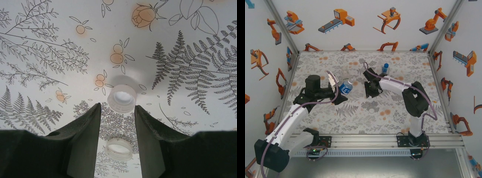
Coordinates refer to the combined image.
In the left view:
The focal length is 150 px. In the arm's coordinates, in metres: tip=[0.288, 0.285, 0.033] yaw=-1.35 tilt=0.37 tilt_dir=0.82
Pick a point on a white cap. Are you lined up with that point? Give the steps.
White cap: at (121, 98)
Where the gripper would land: (121, 96)
Gap right in the image ≈ 0.001 m
Gap up in the image ≈ -0.001 m
Image right, in the arm's axes = (cos(yaw), sin(yaw)) = (cos(-1.35), sin(-1.35)) = (0.219, -0.976)
Image up, in the arm's axes = (-sin(yaw), cos(yaw)) = (0.976, 0.219)
Move = gap right × image right + gap up × image up = 0.001 × (0.219, -0.976) + (-0.001) × (0.976, 0.219) = (-0.001, -0.001) m
Target = tip + move = (0.288, 0.285) + (-0.001, -0.001) = (0.287, 0.284) m
Length of the move = √((-0.001)² + (-0.001)²) = 0.001 m
Lined up (within 0.02 m)? 0.001 < 0.02, so yes
